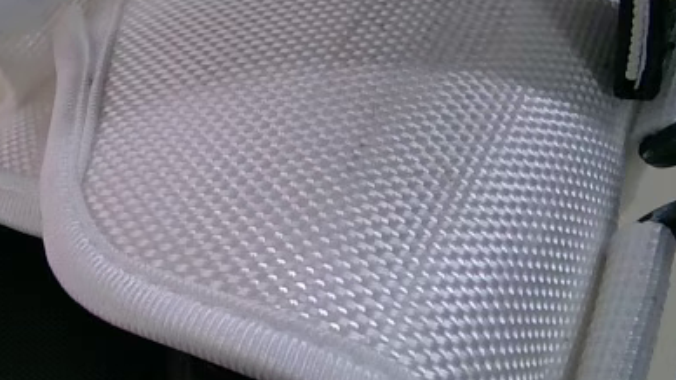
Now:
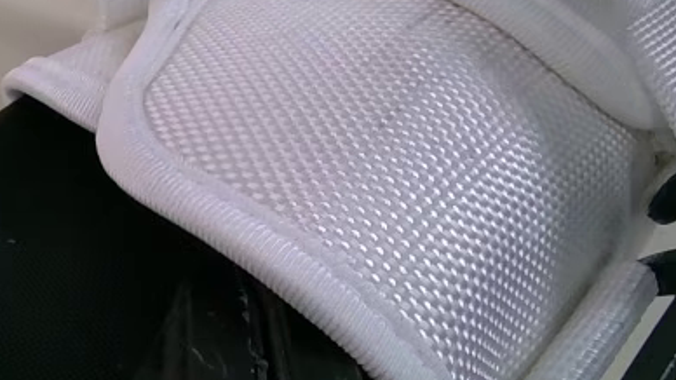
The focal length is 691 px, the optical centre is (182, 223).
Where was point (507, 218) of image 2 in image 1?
moved
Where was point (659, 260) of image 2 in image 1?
on the gripper
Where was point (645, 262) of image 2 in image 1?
on the gripper
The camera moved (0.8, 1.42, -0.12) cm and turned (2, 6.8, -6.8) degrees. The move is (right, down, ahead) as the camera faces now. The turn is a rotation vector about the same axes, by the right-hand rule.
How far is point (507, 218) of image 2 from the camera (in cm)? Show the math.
Match in image 1: it moved, so can't triangulate
Depth by eye: about 8.1 cm
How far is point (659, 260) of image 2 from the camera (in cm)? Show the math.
Match in image 1: it moves with the camera, so can't triangulate
Depth by eye: about 9.7 cm
